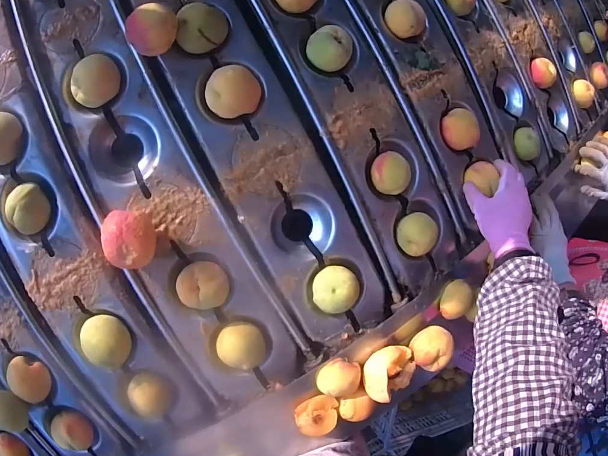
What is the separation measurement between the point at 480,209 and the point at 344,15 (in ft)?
1.053

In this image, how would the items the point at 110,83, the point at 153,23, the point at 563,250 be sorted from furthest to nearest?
the point at 563,250, the point at 110,83, the point at 153,23

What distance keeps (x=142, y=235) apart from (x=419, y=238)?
34.2cm

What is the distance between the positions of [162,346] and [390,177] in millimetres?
356

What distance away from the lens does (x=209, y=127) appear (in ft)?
1.349

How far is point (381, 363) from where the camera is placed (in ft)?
1.456

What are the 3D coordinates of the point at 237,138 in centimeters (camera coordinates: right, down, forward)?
(-7.7, -10.4, 41.9)

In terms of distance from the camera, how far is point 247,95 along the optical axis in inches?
15.92

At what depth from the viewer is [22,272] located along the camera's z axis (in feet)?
1.140

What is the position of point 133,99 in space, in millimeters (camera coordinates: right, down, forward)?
(-199, -146, 380)

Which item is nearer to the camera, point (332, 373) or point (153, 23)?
point (153, 23)

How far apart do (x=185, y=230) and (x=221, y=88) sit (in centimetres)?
16.7

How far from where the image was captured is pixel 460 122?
488mm

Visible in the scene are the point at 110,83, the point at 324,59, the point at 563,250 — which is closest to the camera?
the point at 110,83

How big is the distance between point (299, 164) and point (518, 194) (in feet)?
1.019

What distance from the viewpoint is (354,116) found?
45.7cm

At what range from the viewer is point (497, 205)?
17.89 inches

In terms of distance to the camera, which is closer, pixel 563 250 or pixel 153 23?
pixel 153 23

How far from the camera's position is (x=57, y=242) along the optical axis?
0.360 m

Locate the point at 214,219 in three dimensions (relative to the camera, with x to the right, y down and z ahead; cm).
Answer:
(-10.3, -0.9, 41.9)

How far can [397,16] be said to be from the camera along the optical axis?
447 millimetres

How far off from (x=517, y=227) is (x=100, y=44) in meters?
0.583

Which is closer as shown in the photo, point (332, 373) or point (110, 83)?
point (110, 83)
